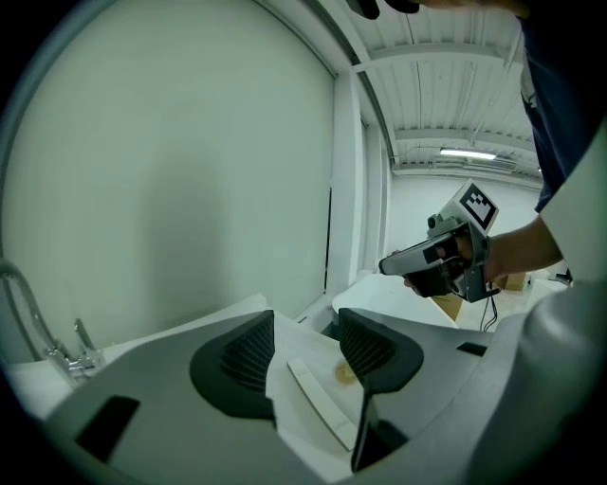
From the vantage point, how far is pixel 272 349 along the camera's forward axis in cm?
9.0

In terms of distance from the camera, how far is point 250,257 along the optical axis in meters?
0.55

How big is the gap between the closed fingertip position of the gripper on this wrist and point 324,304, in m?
1.02

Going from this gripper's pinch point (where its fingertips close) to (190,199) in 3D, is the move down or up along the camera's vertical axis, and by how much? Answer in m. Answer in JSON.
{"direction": "up", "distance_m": 0.178}

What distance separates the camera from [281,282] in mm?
711

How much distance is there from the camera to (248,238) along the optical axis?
1.751ft

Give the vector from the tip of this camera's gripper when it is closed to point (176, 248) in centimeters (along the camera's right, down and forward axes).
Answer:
(-36.9, -3.5, 22.0)

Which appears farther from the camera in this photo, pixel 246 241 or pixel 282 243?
pixel 282 243

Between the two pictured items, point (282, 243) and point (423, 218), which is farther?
point (423, 218)

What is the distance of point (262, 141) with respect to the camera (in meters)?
0.51

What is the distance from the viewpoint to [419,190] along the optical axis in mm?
3078

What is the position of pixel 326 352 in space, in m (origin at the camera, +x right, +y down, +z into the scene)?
(0.054, 0.263, 0.287)

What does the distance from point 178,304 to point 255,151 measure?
0.61 meters

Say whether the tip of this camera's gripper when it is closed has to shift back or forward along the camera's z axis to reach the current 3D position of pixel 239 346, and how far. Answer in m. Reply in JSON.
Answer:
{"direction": "back", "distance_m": 0.050}

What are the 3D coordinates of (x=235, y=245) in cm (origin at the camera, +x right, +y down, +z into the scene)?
(-24.7, 1.4, 49.0)

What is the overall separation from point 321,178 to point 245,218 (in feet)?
2.08

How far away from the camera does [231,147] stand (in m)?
0.42

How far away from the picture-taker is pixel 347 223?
3.404ft

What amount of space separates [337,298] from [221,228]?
722 mm

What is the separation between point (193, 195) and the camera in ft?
1.14

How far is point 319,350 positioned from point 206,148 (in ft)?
2.14

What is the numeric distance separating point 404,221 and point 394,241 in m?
0.61

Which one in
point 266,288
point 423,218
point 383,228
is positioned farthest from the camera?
point 423,218

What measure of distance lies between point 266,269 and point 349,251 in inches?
26.32

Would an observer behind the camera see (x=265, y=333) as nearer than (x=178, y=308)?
Yes

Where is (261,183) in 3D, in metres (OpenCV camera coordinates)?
(-0.173, -0.240, 0.545)

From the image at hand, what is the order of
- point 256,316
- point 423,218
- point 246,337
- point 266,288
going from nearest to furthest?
1. point 246,337
2. point 256,316
3. point 266,288
4. point 423,218
